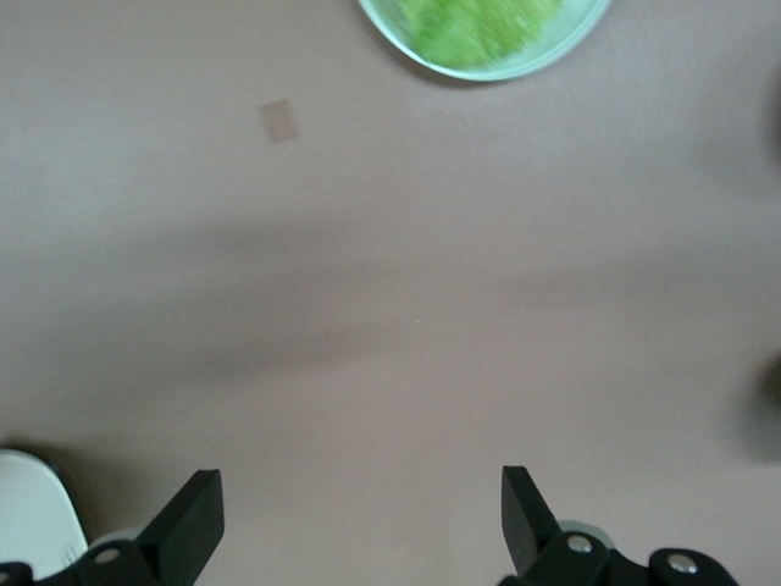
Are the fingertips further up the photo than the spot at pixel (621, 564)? Yes.
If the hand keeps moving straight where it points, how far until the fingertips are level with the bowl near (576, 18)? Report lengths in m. The approach depth from the fingertips to the bowl near (576, 18) is about 0.20 m.
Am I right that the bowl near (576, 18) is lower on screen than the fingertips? No.
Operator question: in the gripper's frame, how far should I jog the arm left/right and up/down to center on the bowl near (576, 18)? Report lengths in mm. The sideways and vertical offset from the gripper's axis to the bowl near (576, 18) is 141 mm to the right and 247 mm up.
